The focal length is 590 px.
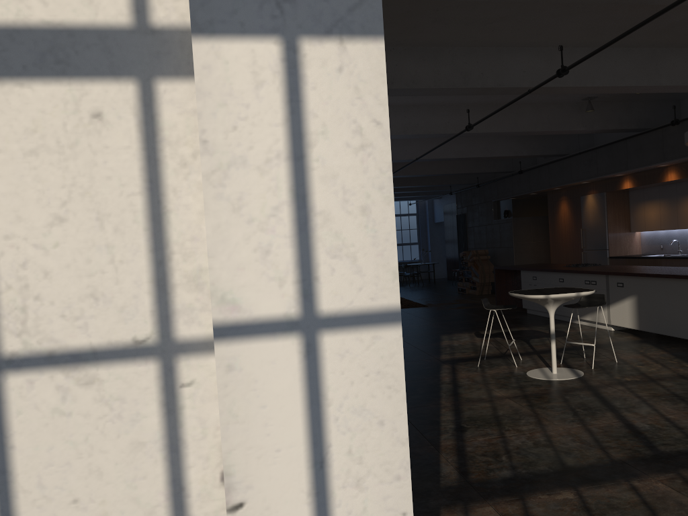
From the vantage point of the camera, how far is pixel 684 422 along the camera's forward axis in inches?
189

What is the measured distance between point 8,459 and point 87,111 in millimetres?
774

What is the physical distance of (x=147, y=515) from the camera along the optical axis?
1.35 m

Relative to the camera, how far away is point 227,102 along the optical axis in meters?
1.23

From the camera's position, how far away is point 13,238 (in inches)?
50.3

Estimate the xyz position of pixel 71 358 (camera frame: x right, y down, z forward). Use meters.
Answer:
(-0.65, 0.19, 1.31)

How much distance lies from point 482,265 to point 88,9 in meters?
16.4

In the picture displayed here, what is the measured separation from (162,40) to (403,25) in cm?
567

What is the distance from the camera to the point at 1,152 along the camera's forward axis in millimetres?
1269

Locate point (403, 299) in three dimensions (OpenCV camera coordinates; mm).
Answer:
(981, 813, 17094)

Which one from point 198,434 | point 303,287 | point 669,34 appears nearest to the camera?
point 303,287

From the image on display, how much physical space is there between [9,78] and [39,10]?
0.16m

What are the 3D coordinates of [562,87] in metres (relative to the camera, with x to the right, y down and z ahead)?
(2.48, -2.36, 7.67)

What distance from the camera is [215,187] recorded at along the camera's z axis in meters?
1.23

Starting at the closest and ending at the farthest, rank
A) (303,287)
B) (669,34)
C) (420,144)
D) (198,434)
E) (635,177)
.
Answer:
(303,287) → (198,434) → (669,34) → (635,177) → (420,144)

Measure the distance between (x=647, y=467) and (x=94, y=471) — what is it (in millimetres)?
3676

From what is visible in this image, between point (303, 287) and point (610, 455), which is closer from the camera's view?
point (303, 287)

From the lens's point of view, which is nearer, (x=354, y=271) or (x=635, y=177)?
(x=354, y=271)

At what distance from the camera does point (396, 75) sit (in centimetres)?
720

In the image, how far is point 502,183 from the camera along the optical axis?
16780 mm

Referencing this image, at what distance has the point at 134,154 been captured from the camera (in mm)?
1322

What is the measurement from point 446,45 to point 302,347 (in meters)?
6.74

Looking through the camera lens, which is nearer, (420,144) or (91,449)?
(91,449)
